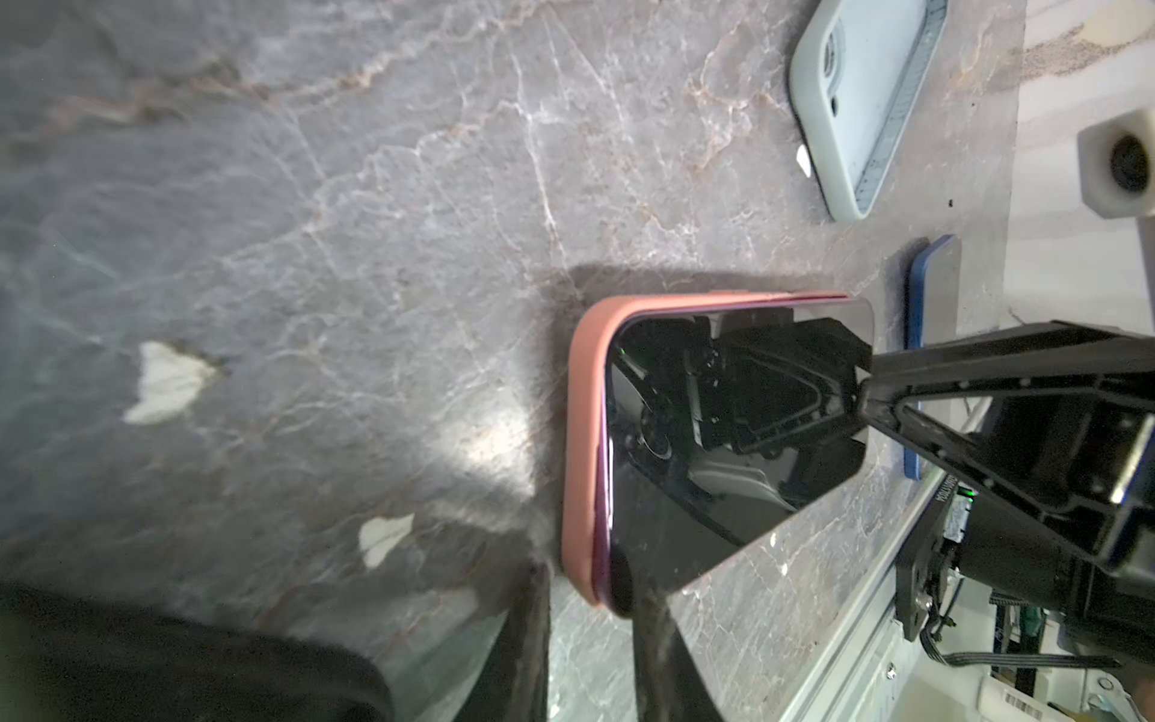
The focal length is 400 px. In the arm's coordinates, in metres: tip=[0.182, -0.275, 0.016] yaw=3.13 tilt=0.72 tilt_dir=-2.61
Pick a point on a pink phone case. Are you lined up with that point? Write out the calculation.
Pink phone case: at (584, 437)
Spot straight below the gripper: (587, 589)
Error right in the picture ≈ 0.000 m
Error up in the picture ≈ 0.034 m
Picture right, in the arm's axes = (cos(yaw), sin(yaw)) = (cos(3.13), sin(3.13)) = (-1.000, 0.012)
Picture up, in the arm's axes = (-sin(yaw), cos(yaw)) = (-0.012, -1.000)
Move = error right * picture right + error up * picture up = 0.000 * (-1.000, 0.012) + 0.034 * (-0.012, -1.000) = (0.000, -0.034) m
Target = tip + move = (0.182, -0.275) + (0.000, -0.034) = (0.182, -0.309) m
Distance to move = sqrt(0.000^2 + (-0.034)^2) = 0.034 m
Lined up (within 0.02 m)? 0.034 >= 0.02, so no
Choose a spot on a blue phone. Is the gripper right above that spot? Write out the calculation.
Blue phone: at (938, 295)
Spot straight below the gripper: (587, 589)
Error right in the picture ≈ 0.269 m
Error up in the picture ≈ 0.066 m
Picture right, in the arm's axes = (cos(yaw), sin(yaw)) = (cos(3.13), sin(3.13)) = (-1.000, 0.012)
Picture up, in the arm's axes = (-sin(yaw), cos(yaw)) = (-0.012, -1.000)
Move = error right * picture right + error up * picture up = 0.269 * (-1.000, 0.012) + 0.066 * (-0.012, -1.000) = (-0.270, -0.063) m
Target = tip + move = (0.182, -0.275) + (-0.270, -0.063) = (-0.088, -0.338) m
Distance to move = sqrt((-0.270)^2 + (-0.063)^2) = 0.277 m
Lined up (within 0.02 m)? 0.277 >= 0.02, so no
